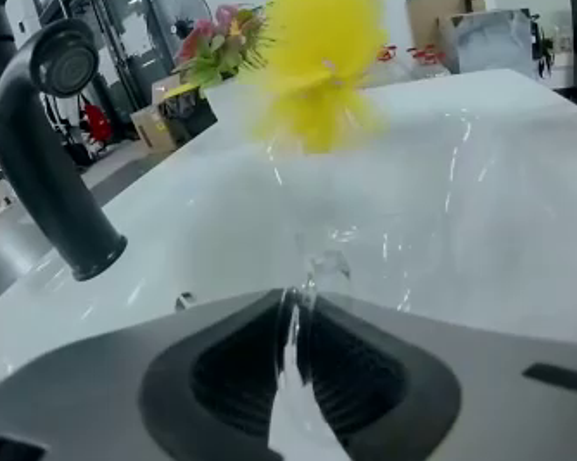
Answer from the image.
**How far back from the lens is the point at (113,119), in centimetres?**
333.7 cm

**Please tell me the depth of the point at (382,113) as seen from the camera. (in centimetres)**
23.7 cm

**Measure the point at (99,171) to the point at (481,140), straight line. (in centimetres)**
363.4 cm

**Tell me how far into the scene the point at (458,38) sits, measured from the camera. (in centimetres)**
114.7 cm

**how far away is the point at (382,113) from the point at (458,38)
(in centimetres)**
166.8 cm

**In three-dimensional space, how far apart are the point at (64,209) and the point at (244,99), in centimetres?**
18.6 cm

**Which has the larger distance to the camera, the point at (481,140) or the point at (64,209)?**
The point at (481,140)

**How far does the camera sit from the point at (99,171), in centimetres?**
274.9 cm

